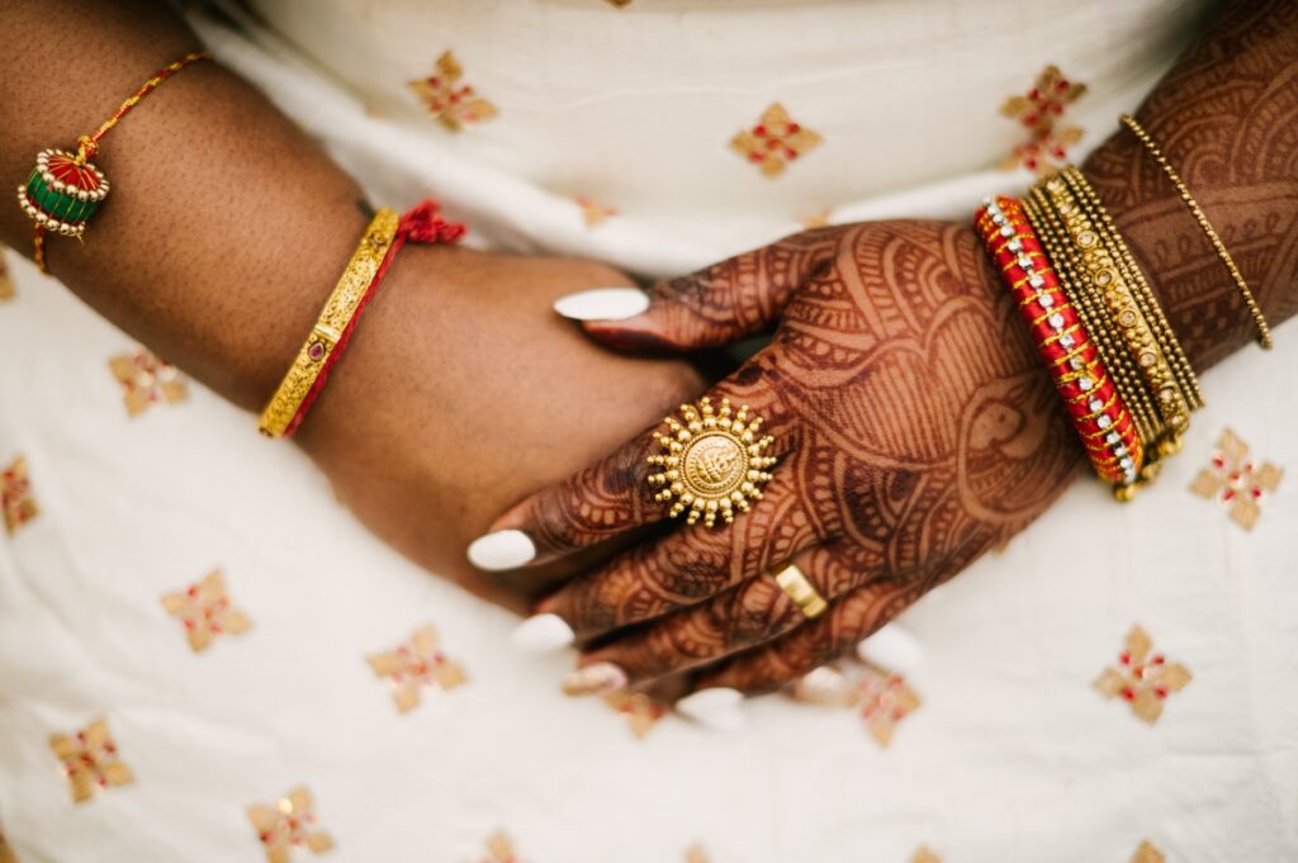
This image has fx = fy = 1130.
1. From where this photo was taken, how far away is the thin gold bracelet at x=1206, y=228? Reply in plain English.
23.7 centimeters or so.
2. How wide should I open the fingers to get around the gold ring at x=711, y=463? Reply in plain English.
I'd say 2.8 centimeters.
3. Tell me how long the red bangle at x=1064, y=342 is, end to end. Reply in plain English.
About 6.6 centimeters.
